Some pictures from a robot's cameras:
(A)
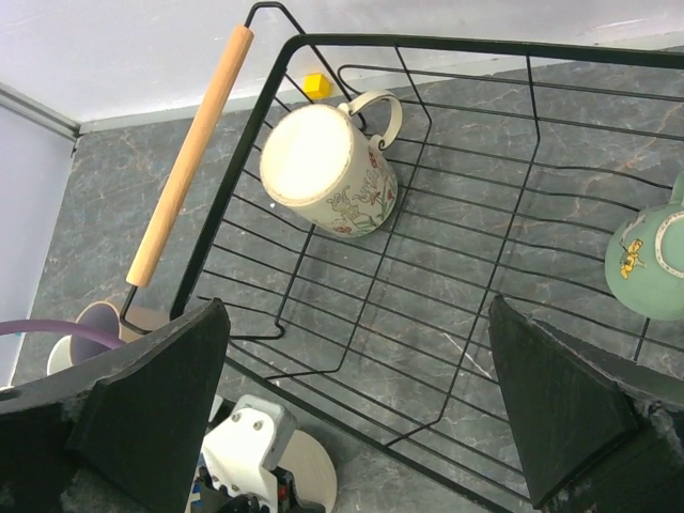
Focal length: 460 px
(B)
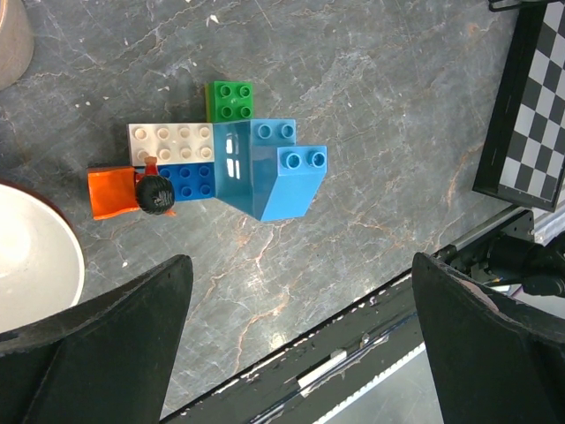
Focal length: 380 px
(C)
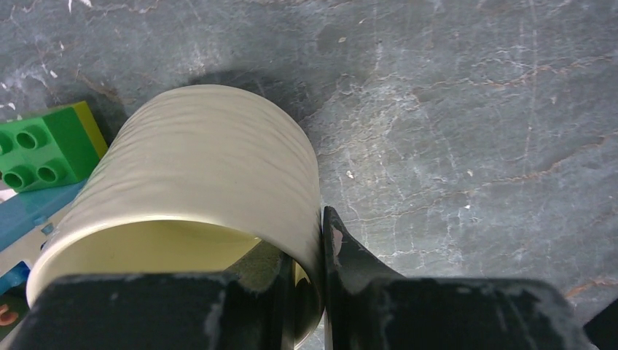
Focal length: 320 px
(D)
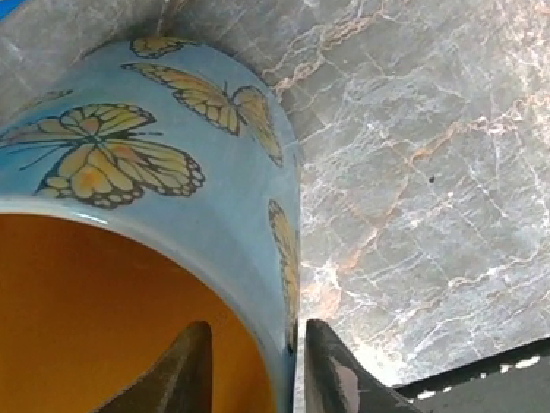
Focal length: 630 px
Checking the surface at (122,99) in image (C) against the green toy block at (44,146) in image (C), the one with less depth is the green toy block at (44,146) in image (C).
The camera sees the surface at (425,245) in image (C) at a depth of 212 millimeters.
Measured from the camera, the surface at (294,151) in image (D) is 196 millimeters away.
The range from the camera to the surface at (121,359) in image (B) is 93 millimeters.
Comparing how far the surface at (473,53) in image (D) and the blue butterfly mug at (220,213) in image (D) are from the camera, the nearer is the blue butterfly mug at (220,213) in image (D).
